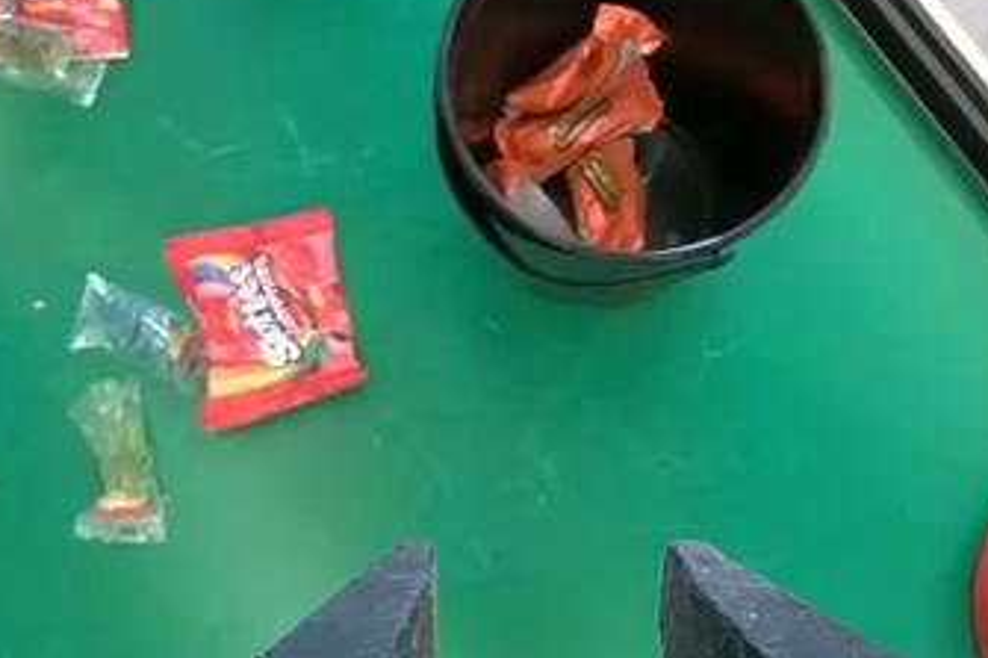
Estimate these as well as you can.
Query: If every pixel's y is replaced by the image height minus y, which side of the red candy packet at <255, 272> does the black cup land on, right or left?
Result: Right
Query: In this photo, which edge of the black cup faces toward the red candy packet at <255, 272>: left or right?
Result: Left
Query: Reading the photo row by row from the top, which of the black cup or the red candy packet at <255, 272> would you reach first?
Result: The black cup
